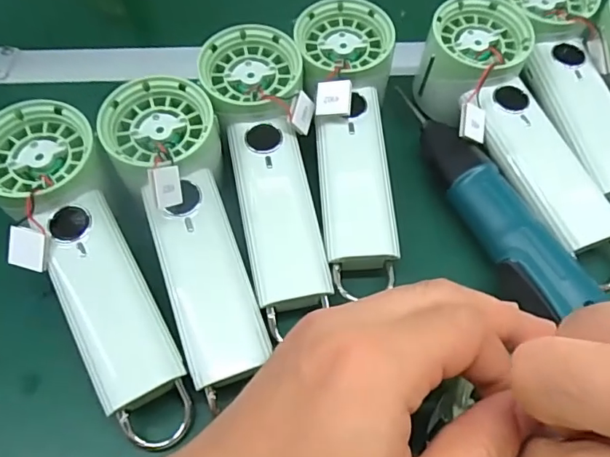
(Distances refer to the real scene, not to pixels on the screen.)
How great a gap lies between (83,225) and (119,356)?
0.242 feet

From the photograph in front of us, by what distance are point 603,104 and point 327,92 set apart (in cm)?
17.7

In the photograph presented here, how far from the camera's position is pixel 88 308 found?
0.828 ft

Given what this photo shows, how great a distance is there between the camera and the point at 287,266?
0.27 m

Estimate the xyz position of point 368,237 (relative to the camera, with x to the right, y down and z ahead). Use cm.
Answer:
(3.5, 0.5, 28.2)

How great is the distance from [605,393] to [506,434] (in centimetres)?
4.4

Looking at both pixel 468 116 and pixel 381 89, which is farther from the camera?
pixel 381 89

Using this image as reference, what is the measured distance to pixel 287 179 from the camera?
295mm

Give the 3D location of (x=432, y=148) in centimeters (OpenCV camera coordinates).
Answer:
(7.9, -5.0, 32.2)

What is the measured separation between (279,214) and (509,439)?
6.50 inches

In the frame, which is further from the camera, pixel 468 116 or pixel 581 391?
pixel 468 116

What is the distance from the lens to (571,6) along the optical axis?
0.35 meters

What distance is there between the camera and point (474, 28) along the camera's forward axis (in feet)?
1.10

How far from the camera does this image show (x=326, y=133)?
1.020 feet

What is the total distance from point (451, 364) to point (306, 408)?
48 millimetres

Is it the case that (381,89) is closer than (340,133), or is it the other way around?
(340,133)

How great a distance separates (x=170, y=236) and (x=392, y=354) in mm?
160

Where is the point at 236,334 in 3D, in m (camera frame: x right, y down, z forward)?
(-0.033, 0.052, 0.252)

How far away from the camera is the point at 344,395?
139 mm

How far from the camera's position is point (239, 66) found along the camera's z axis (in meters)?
0.32

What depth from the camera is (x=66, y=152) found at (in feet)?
0.94

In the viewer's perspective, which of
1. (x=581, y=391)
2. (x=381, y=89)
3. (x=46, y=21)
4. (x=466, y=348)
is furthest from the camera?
(x=46, y=21)

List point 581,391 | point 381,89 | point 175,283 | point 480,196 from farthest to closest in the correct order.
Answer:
point 381,89, point 480,196, point 175,283, point 581,391
